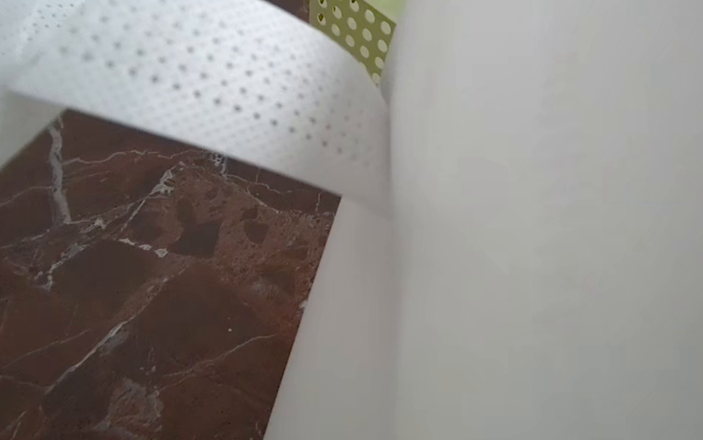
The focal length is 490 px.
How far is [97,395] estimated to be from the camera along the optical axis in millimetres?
279

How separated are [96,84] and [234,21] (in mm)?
20

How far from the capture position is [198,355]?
11.52 inches

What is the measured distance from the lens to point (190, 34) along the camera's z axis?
0.073 m

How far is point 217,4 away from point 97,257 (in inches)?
10.75

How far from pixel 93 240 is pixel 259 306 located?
0.338ft

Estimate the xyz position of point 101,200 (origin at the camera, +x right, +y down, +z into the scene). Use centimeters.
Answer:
(-14.9, -1.4, 33.4)

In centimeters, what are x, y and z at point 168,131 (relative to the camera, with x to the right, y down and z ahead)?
(-2.5, -1.2, 7.3)

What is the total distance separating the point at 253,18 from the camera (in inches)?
3.04

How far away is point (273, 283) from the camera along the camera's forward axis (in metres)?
0.317

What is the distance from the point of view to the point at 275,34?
7.9 centimetres

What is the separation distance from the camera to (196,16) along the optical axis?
0.241 feet

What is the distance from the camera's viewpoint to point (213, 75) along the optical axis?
0.242ft

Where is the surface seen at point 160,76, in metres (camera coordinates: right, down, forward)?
(-0.025, -0.019, 0.072)

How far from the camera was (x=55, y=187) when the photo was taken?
0.335 meters
